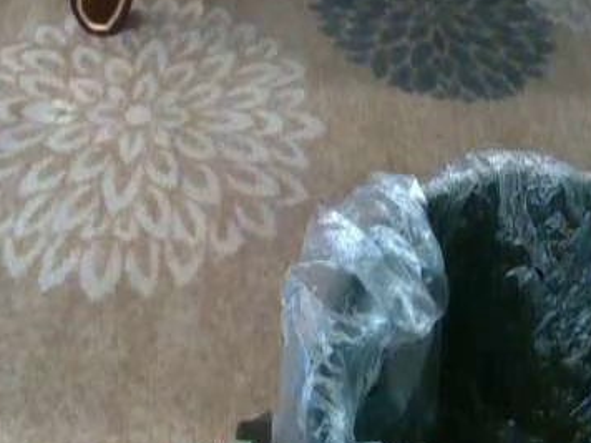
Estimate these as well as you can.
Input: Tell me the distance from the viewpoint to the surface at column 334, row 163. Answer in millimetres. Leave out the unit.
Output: 662
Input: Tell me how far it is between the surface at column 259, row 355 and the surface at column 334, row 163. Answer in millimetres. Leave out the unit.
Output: 233
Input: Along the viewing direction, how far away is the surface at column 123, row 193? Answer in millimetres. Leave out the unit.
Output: 603
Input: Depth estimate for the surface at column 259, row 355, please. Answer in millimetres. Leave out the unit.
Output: 500
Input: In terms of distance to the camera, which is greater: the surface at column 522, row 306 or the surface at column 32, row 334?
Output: surface at column 32, row 334
